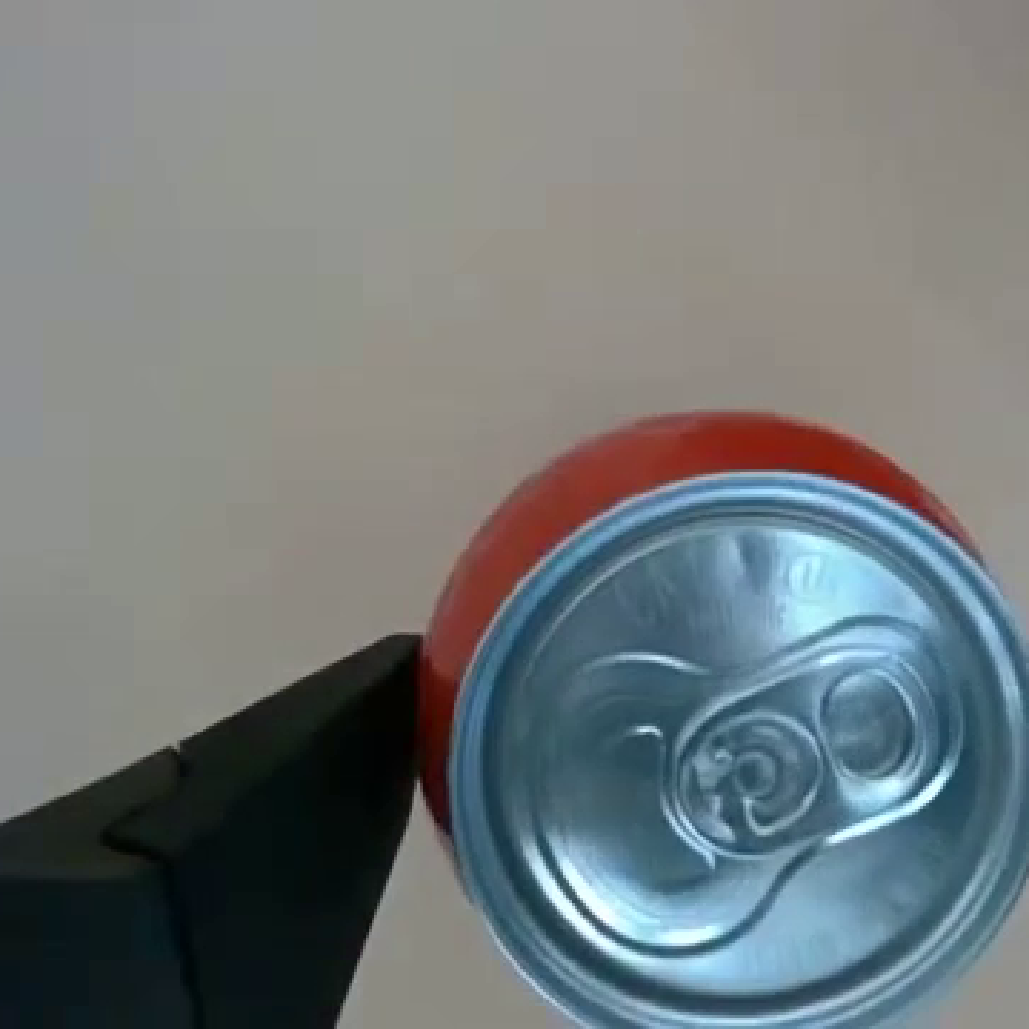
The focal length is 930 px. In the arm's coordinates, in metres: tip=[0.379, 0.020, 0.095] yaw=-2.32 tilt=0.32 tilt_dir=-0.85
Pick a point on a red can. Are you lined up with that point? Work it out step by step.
Red can: pixel (721, 758)
Spot straight below the gripper: (738, 675)
Gap right in the image ≈ -0.004 m
Gap up in the image ≈ -0.004 m
Image right, in the arm's axes = (cos(yaw), sin(yaw)) = (cos(-2.32), sin(-2.32)) = (-0.681, -0.732)
Image up, in the arm's axes = (-sin(yaw), cos(yaw)) = (0.732, -0.681)
Move = gap right × image right + gap up × image up = -0.004 × (-0.681, -0.732) + (-0.004) × (0.732, -0.681) = (0.000, 0.006) m
New position = tip + move = (0.379, 0.020) + (0.000, 0.006) = (0.379, 0.026) m
Distance to move = √(0.000² + 0.006²) = 0.006 m
Lined up (within 0.02 m)? 0.006 < 0.02, so yes
